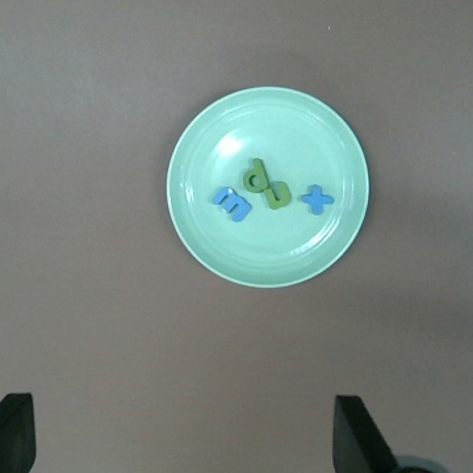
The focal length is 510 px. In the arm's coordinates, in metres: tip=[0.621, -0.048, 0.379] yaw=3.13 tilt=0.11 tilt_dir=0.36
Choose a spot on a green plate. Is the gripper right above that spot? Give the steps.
Green plate: at (225, 252)
Going straight down, the gripper lands at: (242, 245)
Gap right in the picture ~ -0.018 m
Gap up in the picture ~ -0.008 m
Picture right, in the arm's axes = (cos(yaw), sin(yaw)) = (cos(3.13), sin(3.13)) = (-1.000, 0.012)
Picture up, in the arm's axes = (-sin(yaw), cos(yaw)) = (-0.012, -1.000)
Move = gap right * picture right + gap up * picture up = -0.018 * (-1.000, 0.012) + (-0.008) * (-0.012, -1.000) = (0.018, 0.008) m
New position = tip + move = (0.621, -0.048) + (0.018, 0.008) = (0.639, -0.040) m
Length of the move = sqrt(0.018**2 + 0.008**2) = 0.01970 m
Lined up (within 0.02 m)? 0.01970 < 0.02, so yes
